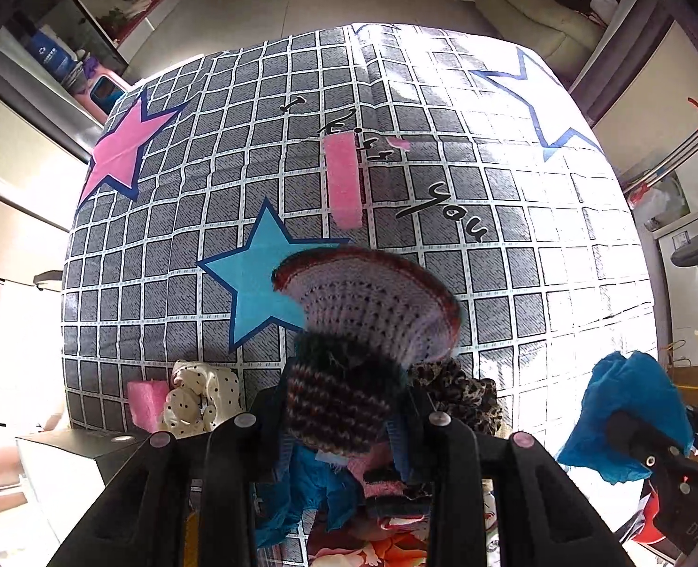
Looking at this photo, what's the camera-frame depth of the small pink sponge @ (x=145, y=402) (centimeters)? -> About 18.1 cm.
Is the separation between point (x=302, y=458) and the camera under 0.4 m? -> Yes.
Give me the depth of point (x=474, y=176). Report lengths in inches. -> It's about 9.8 in away.
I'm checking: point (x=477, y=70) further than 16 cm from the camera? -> Yes.
